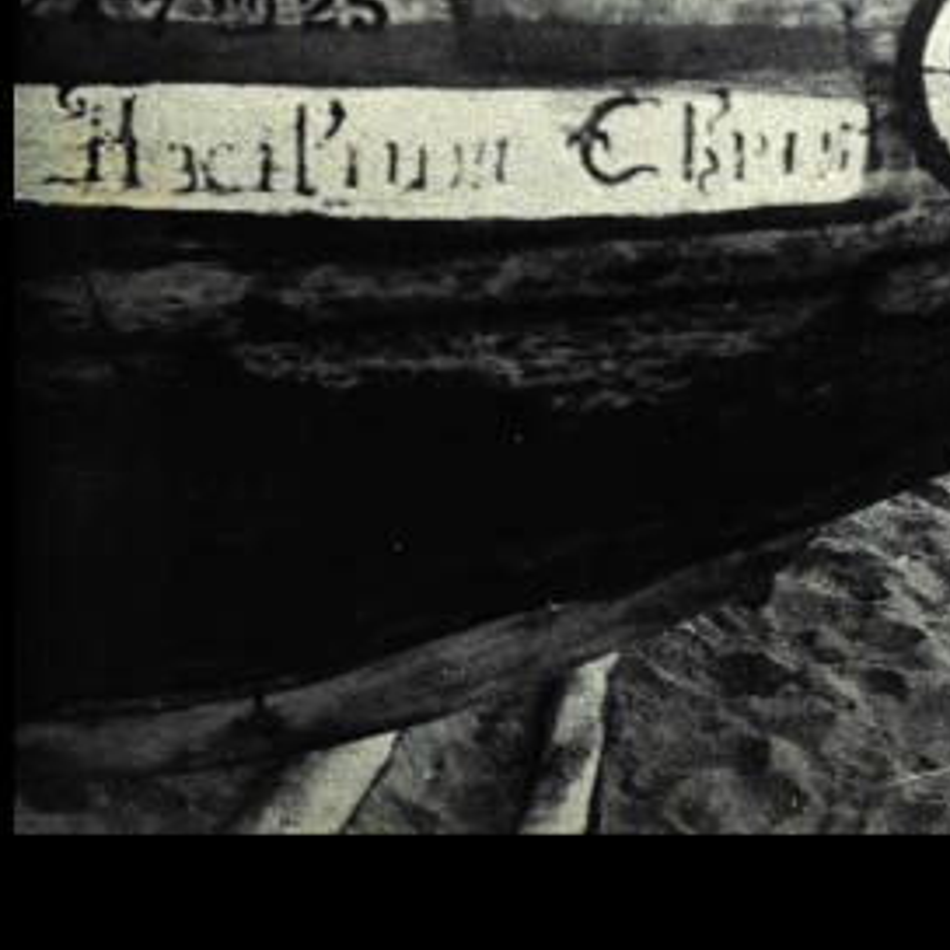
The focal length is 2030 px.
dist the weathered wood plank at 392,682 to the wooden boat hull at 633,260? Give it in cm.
79.7 cm
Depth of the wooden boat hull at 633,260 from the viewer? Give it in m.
2.663 m
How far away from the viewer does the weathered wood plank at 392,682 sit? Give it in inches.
117.9 in
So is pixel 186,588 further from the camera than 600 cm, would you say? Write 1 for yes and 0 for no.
0
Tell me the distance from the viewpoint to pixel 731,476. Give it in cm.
294.7 cm
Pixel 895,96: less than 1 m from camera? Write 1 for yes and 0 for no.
0
